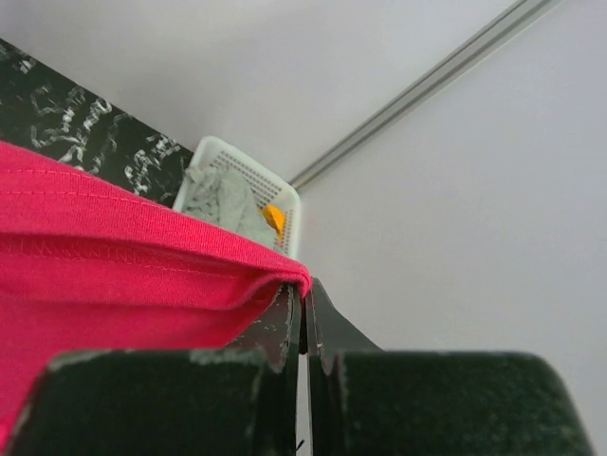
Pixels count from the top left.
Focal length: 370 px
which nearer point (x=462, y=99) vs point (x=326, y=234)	point (x=462, y=99)
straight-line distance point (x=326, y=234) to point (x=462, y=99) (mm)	327
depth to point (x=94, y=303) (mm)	146
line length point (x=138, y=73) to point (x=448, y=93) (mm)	562
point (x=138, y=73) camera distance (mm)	694
